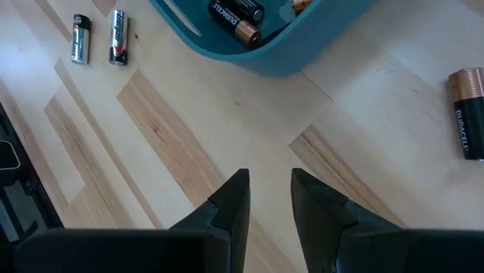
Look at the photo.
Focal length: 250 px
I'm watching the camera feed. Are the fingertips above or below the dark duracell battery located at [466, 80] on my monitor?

The fingertips appear below the dark duracell battery located at [466, 80] in the 2D image.

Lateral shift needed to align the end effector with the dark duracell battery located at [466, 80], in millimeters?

108 millimeters right or so.

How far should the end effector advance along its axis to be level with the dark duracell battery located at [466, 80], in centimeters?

About 3.8 centimeters along the axis.

